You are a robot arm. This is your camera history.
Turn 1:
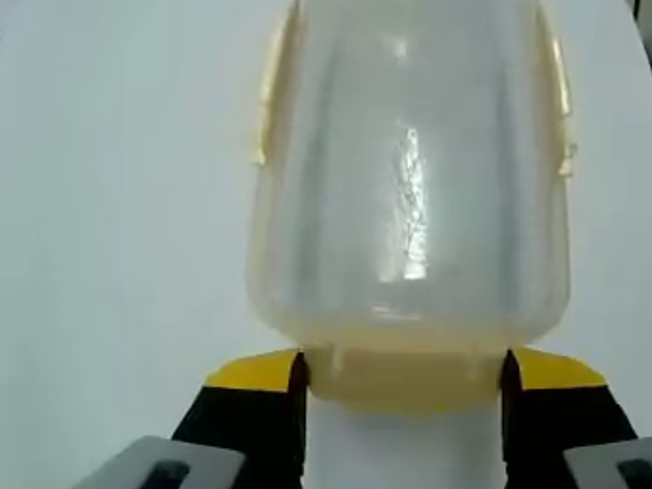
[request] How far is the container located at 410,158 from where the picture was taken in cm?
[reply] 18.1 centimeters.
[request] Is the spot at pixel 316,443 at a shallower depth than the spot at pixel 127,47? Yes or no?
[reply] Yes.
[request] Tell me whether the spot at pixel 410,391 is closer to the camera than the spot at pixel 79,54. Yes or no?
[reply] Yes.
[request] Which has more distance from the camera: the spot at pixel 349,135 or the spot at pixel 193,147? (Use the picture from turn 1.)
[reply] The spot at pixel 193,147.
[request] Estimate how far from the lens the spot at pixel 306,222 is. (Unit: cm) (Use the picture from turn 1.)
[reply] 18.2 centimeters.
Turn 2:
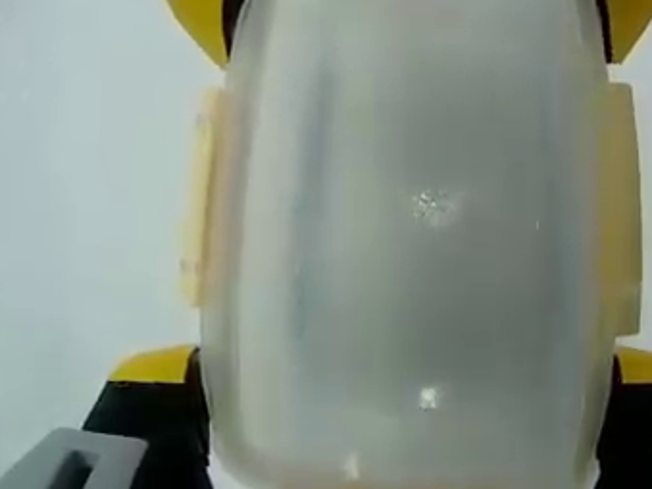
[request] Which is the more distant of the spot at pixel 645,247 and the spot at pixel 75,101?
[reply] The spot at pixel 75,101.
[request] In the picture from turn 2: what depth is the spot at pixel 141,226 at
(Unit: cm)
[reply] 21.1 centimeters.
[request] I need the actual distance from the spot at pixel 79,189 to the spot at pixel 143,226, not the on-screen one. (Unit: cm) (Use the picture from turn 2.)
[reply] 7.0 centimeters.
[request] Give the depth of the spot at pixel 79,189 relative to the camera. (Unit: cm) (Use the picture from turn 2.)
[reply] 23.3 centimeters.
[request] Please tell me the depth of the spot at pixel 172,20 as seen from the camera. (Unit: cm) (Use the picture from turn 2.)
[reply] 21.4 centimeters.
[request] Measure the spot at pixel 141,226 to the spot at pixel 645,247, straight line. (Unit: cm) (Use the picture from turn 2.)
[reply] 24.5 centimeters.
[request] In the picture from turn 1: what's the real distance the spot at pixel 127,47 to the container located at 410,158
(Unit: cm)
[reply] 23.2 centimeters.
